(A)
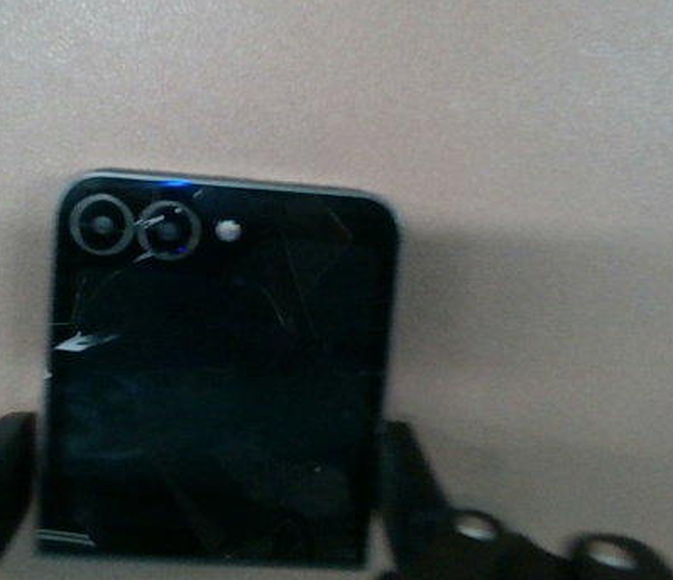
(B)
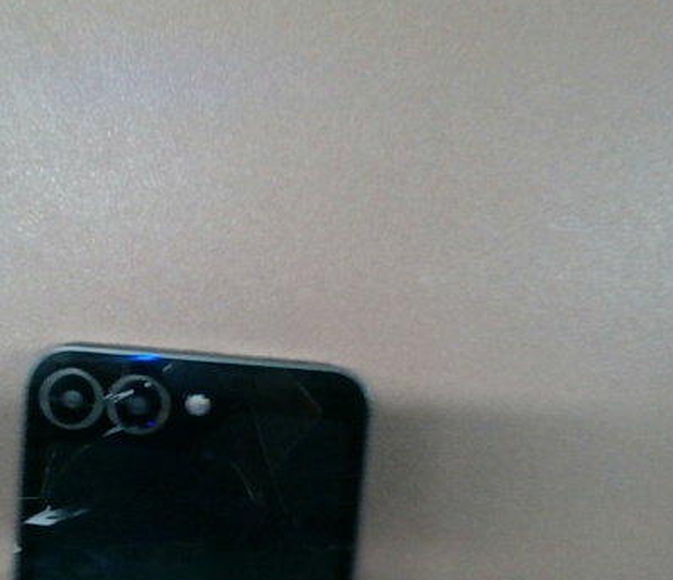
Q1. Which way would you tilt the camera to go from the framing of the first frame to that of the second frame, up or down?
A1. up

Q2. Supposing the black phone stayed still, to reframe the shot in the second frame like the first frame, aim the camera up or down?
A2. down

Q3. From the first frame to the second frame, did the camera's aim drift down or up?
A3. up

